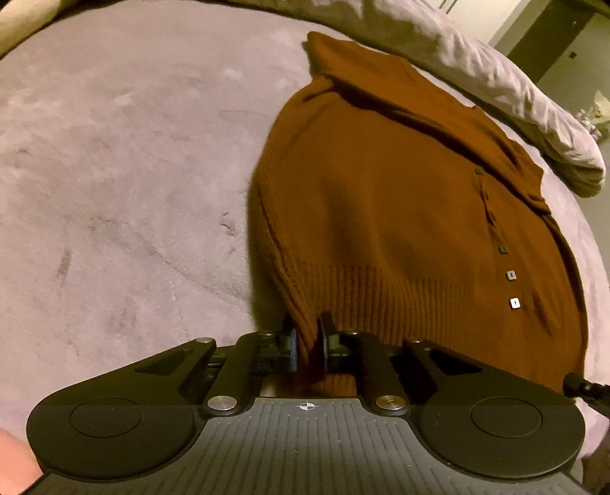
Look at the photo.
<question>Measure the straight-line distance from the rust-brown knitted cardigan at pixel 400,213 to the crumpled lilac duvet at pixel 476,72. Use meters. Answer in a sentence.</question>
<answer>Between the rust-brown knitted cardigan at pixel 400,213 and the crumpled lilac duvet at pixel 476,72, the distance is 0.521 m.</answer>
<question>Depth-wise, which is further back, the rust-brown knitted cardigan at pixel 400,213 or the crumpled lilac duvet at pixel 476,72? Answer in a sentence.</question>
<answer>From the camera's viewpoint, the farther of the rust-brown knitted cardigan at pixel 400,213 and the crumpled lilac duvet at pixel 476,72 is the crumpled lilac duvet.</answer>
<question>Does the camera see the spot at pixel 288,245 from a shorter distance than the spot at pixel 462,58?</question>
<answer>yep</answer>
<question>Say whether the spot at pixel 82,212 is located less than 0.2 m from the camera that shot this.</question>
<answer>yep</answer>
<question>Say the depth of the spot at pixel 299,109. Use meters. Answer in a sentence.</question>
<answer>From where the picture was taken, the spot at pixel 299,109 is about 0.219 m away.</answer>
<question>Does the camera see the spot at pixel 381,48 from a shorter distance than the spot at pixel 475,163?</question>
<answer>nope</answer>
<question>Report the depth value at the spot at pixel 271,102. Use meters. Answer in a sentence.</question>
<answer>The depth of the spot at pixel 271,102 is 0.231 m.</answer>
